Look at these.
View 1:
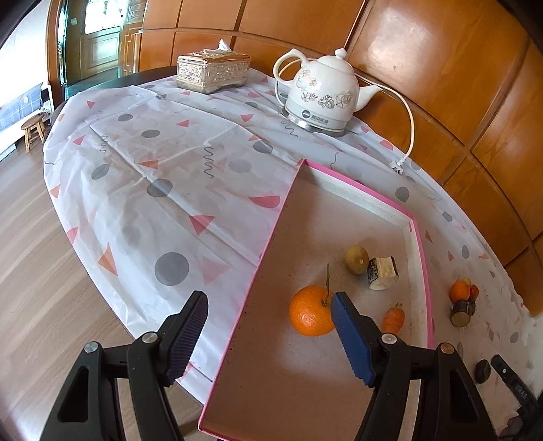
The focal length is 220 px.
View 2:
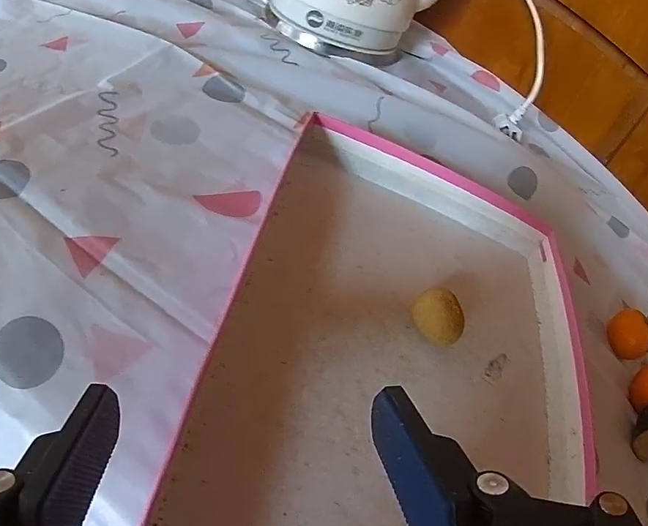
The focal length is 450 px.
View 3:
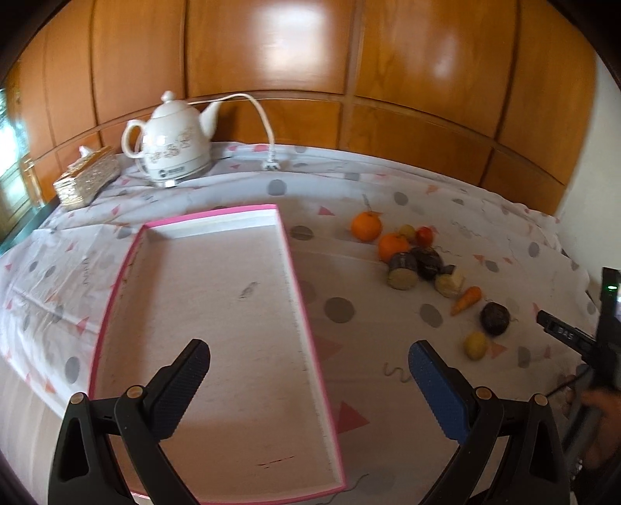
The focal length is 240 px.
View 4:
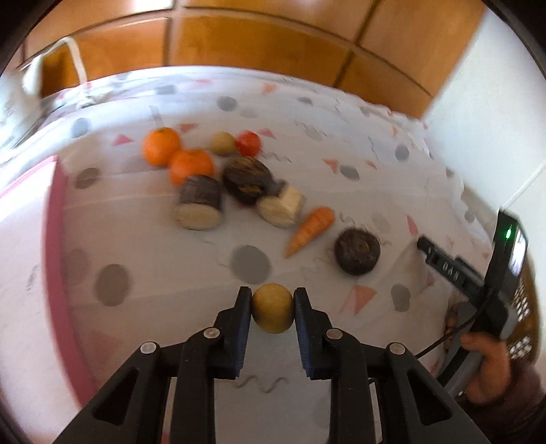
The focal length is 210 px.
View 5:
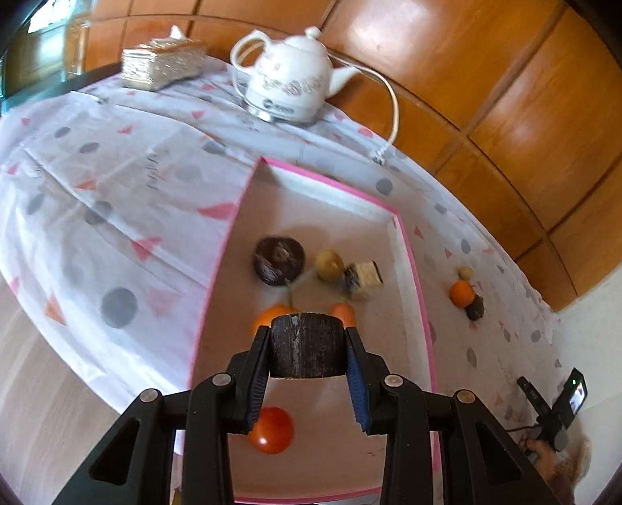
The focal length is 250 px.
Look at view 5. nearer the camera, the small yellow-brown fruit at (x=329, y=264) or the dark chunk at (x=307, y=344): the dark chunk
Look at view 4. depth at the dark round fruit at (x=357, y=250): 161 mm
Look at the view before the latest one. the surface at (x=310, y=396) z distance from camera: 109 mm
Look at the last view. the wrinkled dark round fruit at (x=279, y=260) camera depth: 188 mm
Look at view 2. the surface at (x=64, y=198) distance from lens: 192 mm
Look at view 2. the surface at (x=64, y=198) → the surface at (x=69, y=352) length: 85 mm
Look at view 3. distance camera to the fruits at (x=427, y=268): 262 mm
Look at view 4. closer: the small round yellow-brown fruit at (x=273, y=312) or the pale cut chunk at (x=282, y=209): the small round yellow-brown fruit
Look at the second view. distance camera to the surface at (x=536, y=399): 226 mm
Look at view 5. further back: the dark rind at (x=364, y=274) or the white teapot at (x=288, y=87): the white teapot
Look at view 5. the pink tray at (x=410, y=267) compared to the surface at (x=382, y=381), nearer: the surface at (x=382, y=381)
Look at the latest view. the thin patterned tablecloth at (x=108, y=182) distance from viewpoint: 186 mm
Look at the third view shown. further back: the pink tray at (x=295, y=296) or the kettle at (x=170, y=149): the kettle
